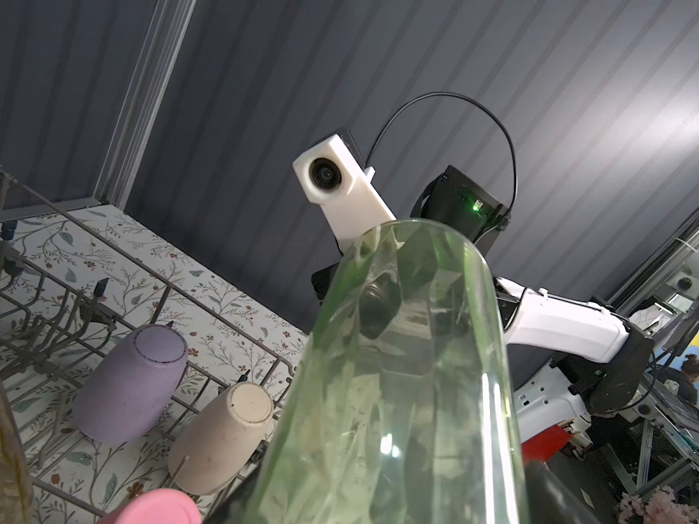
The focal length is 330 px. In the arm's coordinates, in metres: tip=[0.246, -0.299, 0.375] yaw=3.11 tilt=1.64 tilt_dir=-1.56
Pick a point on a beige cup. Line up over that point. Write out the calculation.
Beige cup: pixel (220, 439)
Where the gripper would land: below the image
Gap right in the image ≈ -0.057 m
Gap up in the image ≈ 0.182 m
Image right, in the arm's axes = (cos(yaw), sin(yaw)) = (cos(3.11), sin(3.11)) = (-1.000, 0.032)
Image up, in the arm's axes = (-sin(yaw), cos(yaw)) = (-0.032, -1.000)
Move = gap right × image right + gap up × image up = -0.057 × (-1.000, 0.032) + 0.182 × (-0.032, -1.000) = (0.051, -0.184) m
New position = tip + move = (0.246, -0.299) + (0.051, -0.184) = (0.297, -0.483) m
Length of the move = √(0.051² + (-0.184)²) = 0.191 m
Lined up already (within 0.02 m)? 0.191 ≥ 0.02, so no
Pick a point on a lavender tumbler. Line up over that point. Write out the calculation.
Lavender tumbler: pixel (122, 398)
Where the gripper would land: below the image
Gap right in the image ≈ -0.155 m
Gap up in the image ≈ 0.188 m
Image right, in the arm's axes = (cos(yaw), sin(yaw)) = (cos(3.11), sin(3.11)) = (-1.000, 0.032)
Image up, in the arm's axes = (-sin(yaw), cos(yaw)) = (-0.032, -1.000)
Move = gap right × image right + gap up × image up = -0.155 × (-1.000, 0.032) + 0.188 × (-0.032, -1.000) = (0.149, -0.193) m
New position = tip + move = (0.246, -0.299) + (0.149, -0.193) = (0.395, -0.492) m
Length of the move = √(0.149² + (-0.193)²) = 0.244 m
Lined up already (within 0.02 m)? 0.244 ≥ 0.02, so no
